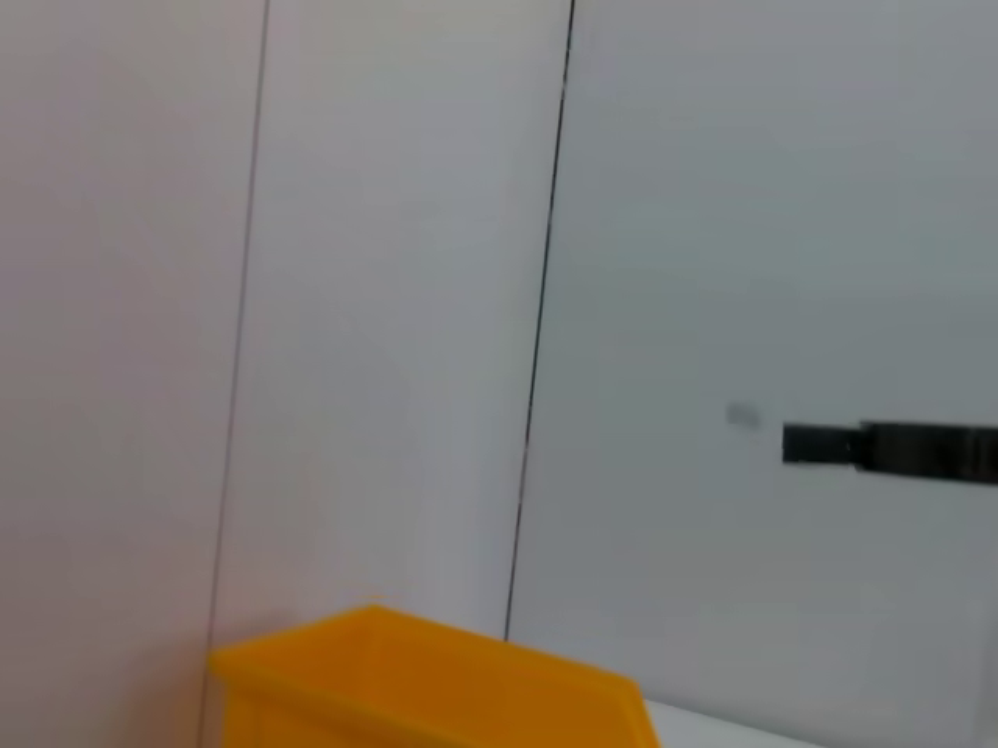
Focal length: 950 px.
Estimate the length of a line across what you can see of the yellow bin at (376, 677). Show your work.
Physical size ≈ 21.1 cm
Edge pixels: (220, 677), (621, 677)
Apparent size = 621 - 220 = 401 px
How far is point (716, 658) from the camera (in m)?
0.822
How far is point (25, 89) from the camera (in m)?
0.413
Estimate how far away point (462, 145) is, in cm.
74.2
